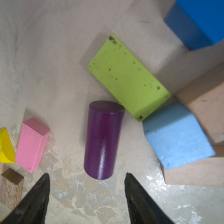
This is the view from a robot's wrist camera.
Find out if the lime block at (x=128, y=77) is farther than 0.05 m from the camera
Yep
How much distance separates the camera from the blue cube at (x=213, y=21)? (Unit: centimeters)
7.3
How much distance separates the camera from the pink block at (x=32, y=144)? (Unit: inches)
5.2
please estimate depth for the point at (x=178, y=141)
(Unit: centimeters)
9.1
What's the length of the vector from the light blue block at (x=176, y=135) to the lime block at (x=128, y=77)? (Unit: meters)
0.048
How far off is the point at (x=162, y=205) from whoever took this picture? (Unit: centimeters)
14.4
